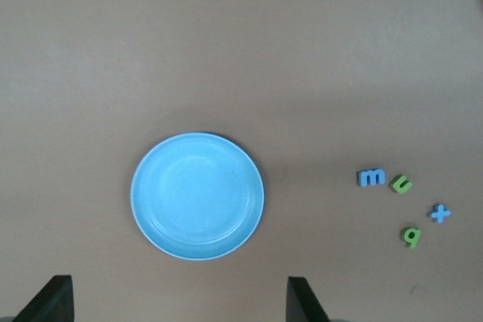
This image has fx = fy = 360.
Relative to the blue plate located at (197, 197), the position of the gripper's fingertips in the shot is lower.
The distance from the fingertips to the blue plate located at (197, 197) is 0.399 m.
